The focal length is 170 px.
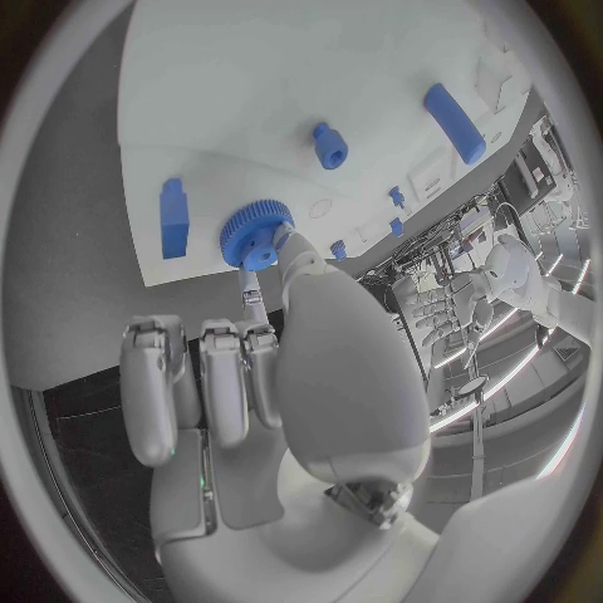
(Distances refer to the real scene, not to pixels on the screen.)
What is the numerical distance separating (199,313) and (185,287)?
0.09 meters

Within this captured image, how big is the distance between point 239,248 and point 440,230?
0.72 m

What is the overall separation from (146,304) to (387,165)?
0.26 metres

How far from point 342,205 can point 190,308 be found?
219 mm

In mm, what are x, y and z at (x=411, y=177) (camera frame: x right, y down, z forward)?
(126, -108, 140)

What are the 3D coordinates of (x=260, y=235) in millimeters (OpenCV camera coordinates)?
(-25, -37, 115)

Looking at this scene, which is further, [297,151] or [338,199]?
[338,199]

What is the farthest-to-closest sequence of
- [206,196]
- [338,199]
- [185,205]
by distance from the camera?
[338,199] → [206,196] → [185,205]

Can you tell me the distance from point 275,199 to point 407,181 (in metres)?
0.16

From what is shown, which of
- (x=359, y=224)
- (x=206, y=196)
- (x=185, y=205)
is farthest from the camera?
(x=359, y=224)

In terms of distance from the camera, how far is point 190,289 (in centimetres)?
17.5

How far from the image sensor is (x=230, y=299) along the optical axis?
0.858ft

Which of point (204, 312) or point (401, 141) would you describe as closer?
point (401, 141)

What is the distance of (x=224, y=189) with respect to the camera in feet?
0.27

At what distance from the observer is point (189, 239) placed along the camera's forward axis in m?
0.10

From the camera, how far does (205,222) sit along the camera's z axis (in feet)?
0.32

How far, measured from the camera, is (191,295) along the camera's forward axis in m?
0.19

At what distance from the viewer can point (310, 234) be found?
0.18 meters

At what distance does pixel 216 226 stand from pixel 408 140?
0.15 m

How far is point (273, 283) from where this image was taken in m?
0.28

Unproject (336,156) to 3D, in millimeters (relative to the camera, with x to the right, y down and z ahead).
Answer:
(17, -50, 62)

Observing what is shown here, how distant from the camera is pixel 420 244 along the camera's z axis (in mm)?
557

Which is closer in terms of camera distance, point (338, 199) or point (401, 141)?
point (401, 141)
